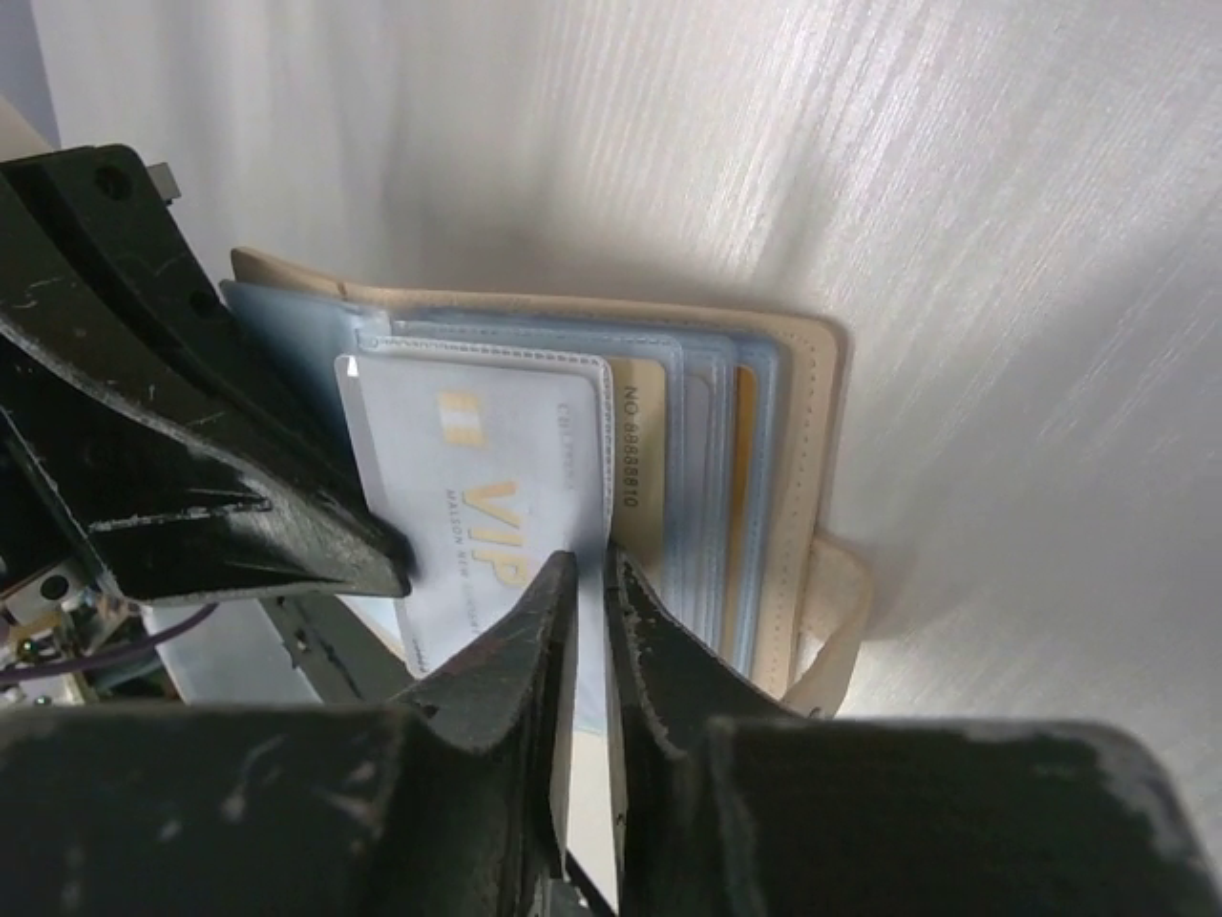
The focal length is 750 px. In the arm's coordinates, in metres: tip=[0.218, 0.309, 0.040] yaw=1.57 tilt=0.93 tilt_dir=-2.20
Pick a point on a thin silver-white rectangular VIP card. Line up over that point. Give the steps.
Thin silver-white rectangular VIP card: pixel (485, 457)
Where the gripper would land: (683, 525)
Error right in the picture ≈ -0.016 m
Error up in the picture ≈ 0.022 m
Picture right, in the arm's axes = (cos(yaw), sin(yaw)) = (cos(1.57), sin(1.57)) = (0.001, 1.000)
Picture up, in the arm's axes = (-sin(yaw), cos(yaw)) = (-1.000, 0.001)
Move = error right × picture right + error up × picture up = -0.016 × (0.001, 1.000) + 0.022 × (-1.000, 0.001) = (-0.022, -0.016) m
New position = tip + move = (0.218, 0.309) + (-0.022, -0.016) = (0.196, 0.293) m
Length of the move = √((-0.022)² + (-0.016)²) = 0.027 m
Already lined up (within 0.02 m)? 0.027 ≥ 0.02, so no
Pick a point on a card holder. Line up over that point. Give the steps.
Card holder: pixel (808, 390)
Where the gripper would land: (683, 525)
Error right in the picture ≈ 0.029 m
Error up in the picture ≈ 0.038 m
Picture right, in the arm's axes = (cos(yaw), sin(yaw)) = (cos(1.57), sin(1.57)) = (0.001, 1.000)
Picture up, in the arm's axes = (-sin(yaw), cos(yaw)) = (-1.000, 0.001)
Move = error right × picture right + error up × picture up = 0.029 × (0.001, 1.000) + 0.038 × (-1.000, 0.001) = (-0.038, 0.029) m
New position = tip + move = (0.218, 0.309) + (-0.038, 0.029) = (0.180, 0.338) m
Length of the move = √((-0.038)² + 0.029²) = 0.048 m
Already lined up (within 0.02 m)? 0.048 ≥ 0.02, so no
